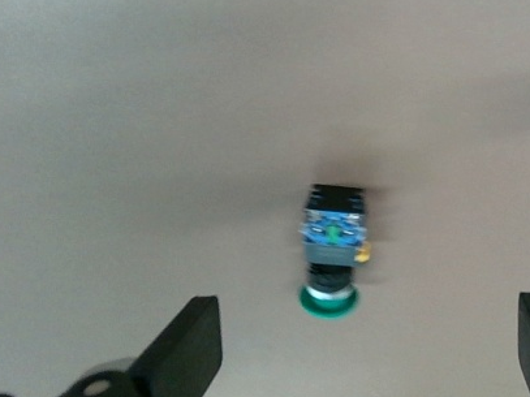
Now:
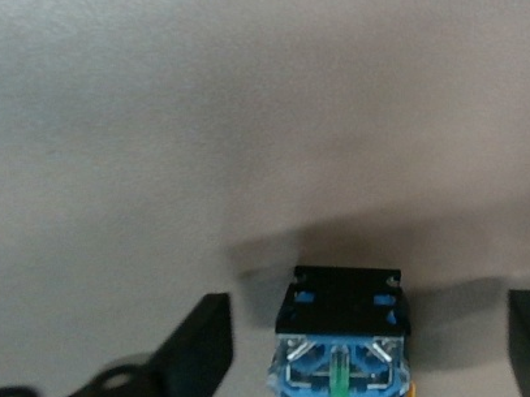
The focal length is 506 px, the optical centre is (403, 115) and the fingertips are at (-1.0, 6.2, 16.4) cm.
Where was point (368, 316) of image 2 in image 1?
[346, 205]
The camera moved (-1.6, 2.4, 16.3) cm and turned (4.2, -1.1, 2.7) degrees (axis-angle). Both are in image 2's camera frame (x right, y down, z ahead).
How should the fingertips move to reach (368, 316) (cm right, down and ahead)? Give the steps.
In image 1: (346, 205)
Lens distortion: small
Corrected for the turn = (346, 205) rotated by (-4.2, 1.1, -2.7) degrees = (360, 246)
Disparity in y = 246 - 316 = -70 px
Pixels from centre = 246 - 115 = 131 px
Depth = (focal length * move down - pixels from centre * move ahead) / disparity = (506 * 2.4 - 131 * 16.3) / (-70) = (1214.4 - 2135.3) / (-70) = -920.9 / (-70) = 13.2 cm
Right of the camera = (x - centre x) * depth / focal length = (368 - 403) * 13.2 / 506 = -0.9 cm
Down from the camera = (y - centre y) * depth / focal length = (316 - 115) * 13.2 / 506 = 5.2 cm
Offset = (right, down, depth) - fingertips = (-0.9, 5.2, 13.2) - (-1.0, 6.2, 16.4) = (0.1, -1.0, -3.2) cm
Between the fingers? maybe
